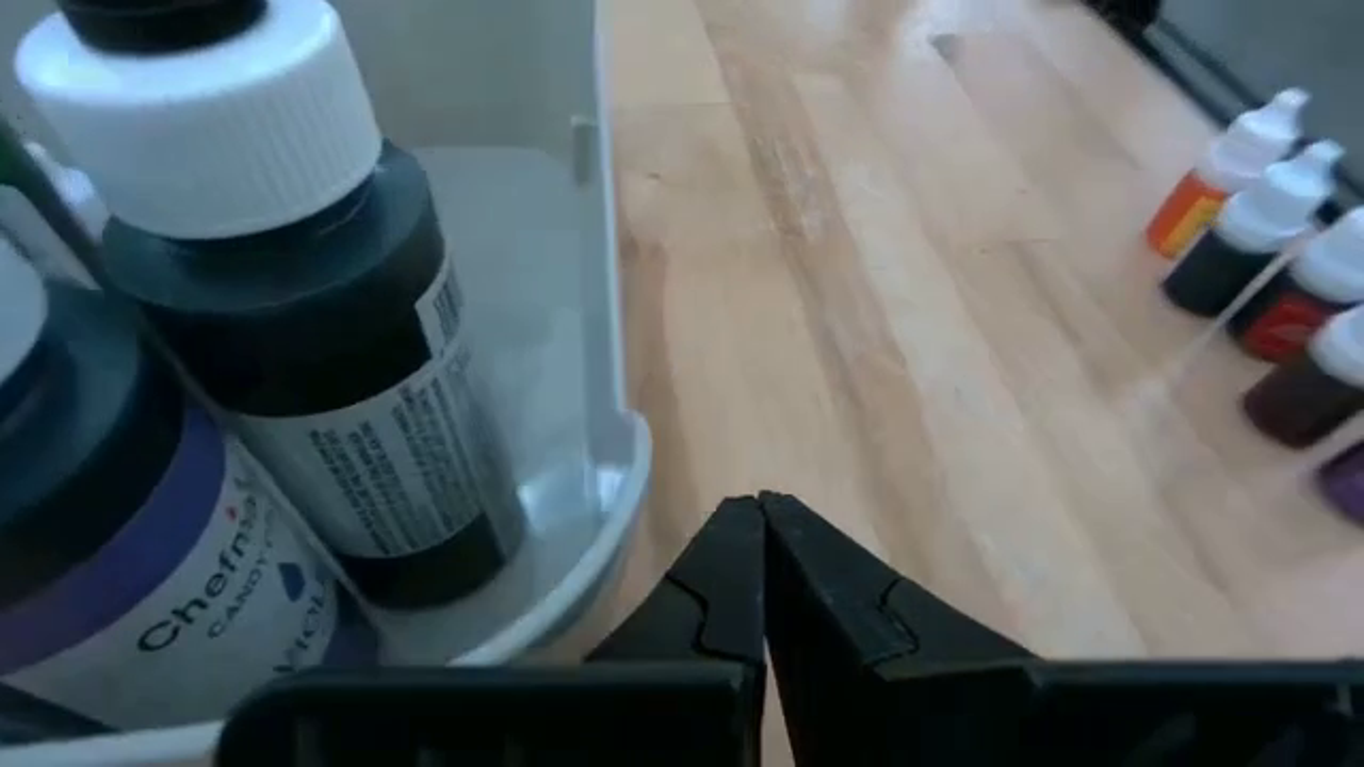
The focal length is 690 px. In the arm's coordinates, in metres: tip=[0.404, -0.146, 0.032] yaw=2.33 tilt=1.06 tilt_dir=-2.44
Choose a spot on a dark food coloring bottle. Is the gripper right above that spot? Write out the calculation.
Dark food coloring bottle: pixel (278, 256)
Where the gripper would land: (721, 601)
Error right in the image: about -0.060 m
Error up in the image: about 0.004 m
Image right, in the arm's axes = (cos(yaw), sin(yaw)) = (cos(2.33), sin(2.33)) = (-0.688, 0.725)
Image up, in the arm's axes = (-sin(yaw), cos(yaw)) = (-0.725, -0.688)
Move = error right * image right + error up * image up = -0.060 * (-0.688, 0.725) + 0.004 * (-0.725, -0.688) = (0.038, -0.046) m
Target = tip + move = (0.404, -0.146) + (0.038, -0.046) = (0.442, -0.192) m
Length of the move = sqrt(0.038^2 + (-0.046)^2) = 0.060 m
Lined up (within 0.02 m)? 0.060 >= 0.02, so no
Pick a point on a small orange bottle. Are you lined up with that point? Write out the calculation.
Small orange bottle: pixel (1258, 139)
Where the gripper would land: (721, 601)
Error right in the image: about 0.142 m
Error up in the image: about 0.115 m
Image right, in the arm's axes = (cos(yaw), sin(yaw)) = (cos(2.33), sin(2.33)) = (-0.688, 0.725)
Image up, in the arm's axes = (-sin(yaw), cos(yaw)) = (-0.725, -0.688)
Move = error right * image right + error up * image up = 0.142 * (-0.688, 0.725) + 0.115 * (-0.725, -0.688) = (-0.181, 0.024) m
Target = tip + move = (0.404, -0.146) + (-0.181, 0.024) = (0.223, -0.122) m
Length of the move = sqrt((-0.181)^2 + 0.024^2) = 0.183 m
Lined up (within 0.02 m)? 0.183 >= 0.02, so no
